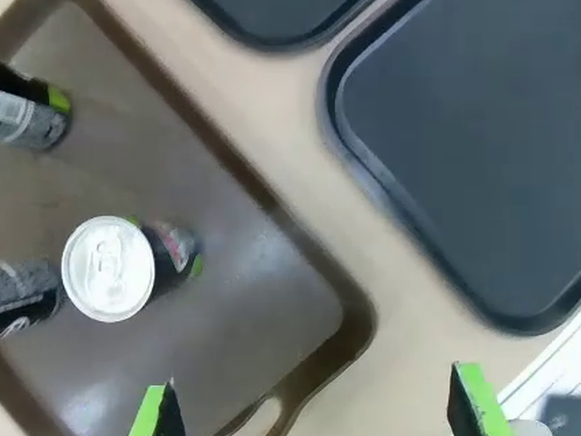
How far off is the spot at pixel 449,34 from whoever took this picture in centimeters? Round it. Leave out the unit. 35
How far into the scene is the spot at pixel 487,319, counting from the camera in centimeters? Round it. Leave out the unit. 35
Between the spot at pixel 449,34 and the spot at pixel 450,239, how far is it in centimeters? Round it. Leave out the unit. 16
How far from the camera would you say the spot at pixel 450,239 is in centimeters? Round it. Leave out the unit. 35
